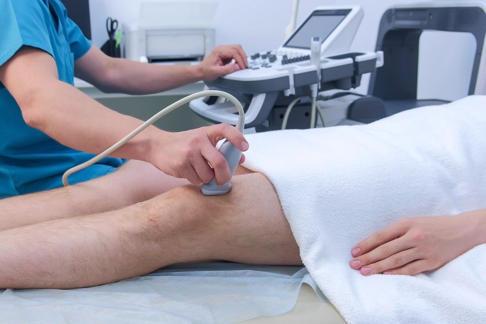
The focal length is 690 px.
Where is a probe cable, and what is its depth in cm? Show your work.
Position in the image: (155, 119)
Edge pixels: (62, 176), (232, 95)
Size in the image = √((232 − 62)² + (176 − 95)²) = 188 px
Actual size ≈ 33.0 cm
Distance from the camera = focal length × actual size / size in the image = 690 × 33.0 / 188 = 121.1 cm
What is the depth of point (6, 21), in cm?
136.1
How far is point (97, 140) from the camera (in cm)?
126.6
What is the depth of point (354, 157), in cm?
132.7
